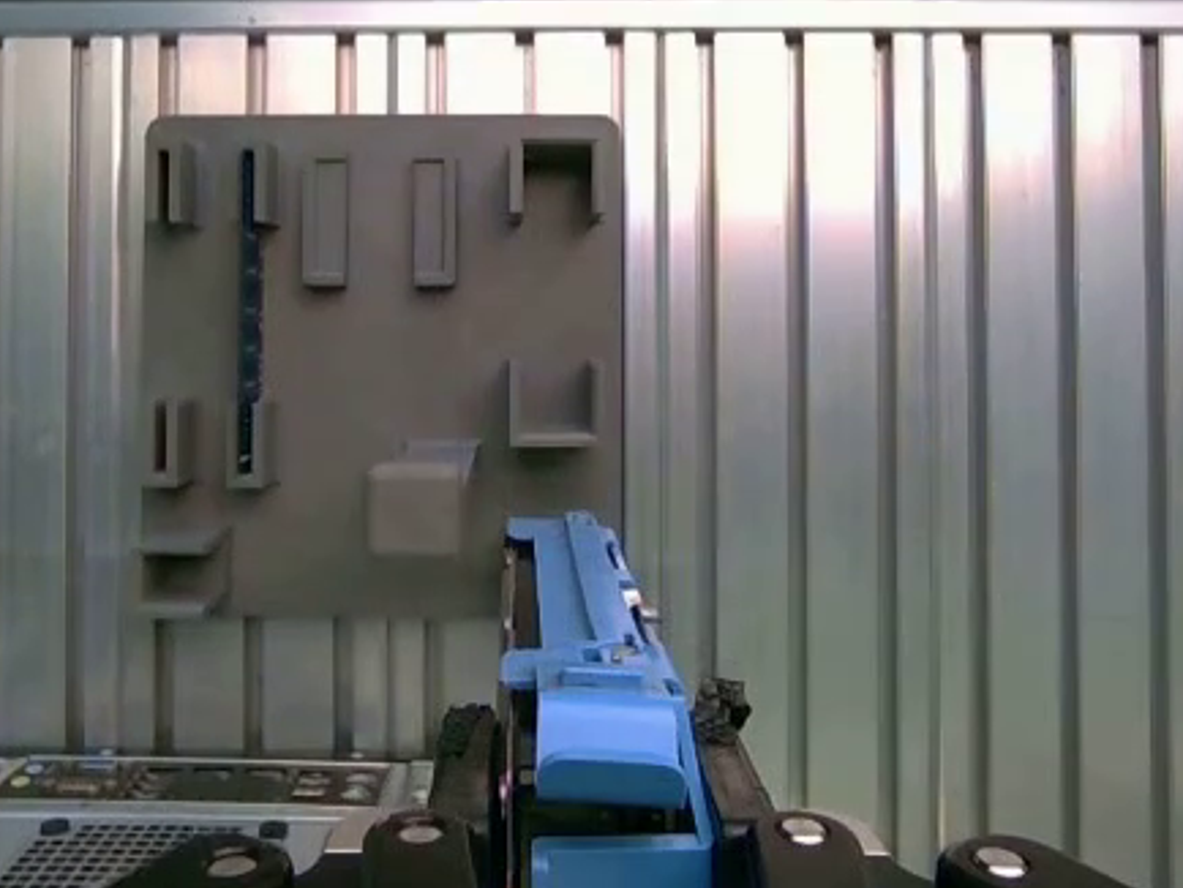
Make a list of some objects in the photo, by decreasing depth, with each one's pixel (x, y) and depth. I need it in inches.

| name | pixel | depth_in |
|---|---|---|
| gray plastic block | [584, 162] | 18.2 |
| gray plastic board | [372, 347] | 18.1 |
| gray plastic block | [557, 407] | 18.1 |
| gray plastic block | [434, 181] | 18.0 |
| gray plastic block | [328, 192] | 18.0 |
| gray plastic block | [252, 448] | 17.6 |
| gray plastic block | [170, 186] | 17.6 |
| gray plastic block | [170, 426] | 17.5 |
| gray plastic block | [260, 167] | 17.5 |
| gray plastic block | [197, 535] | 17.4 |
| gray plastic block | [415, 502] | 12.9 |

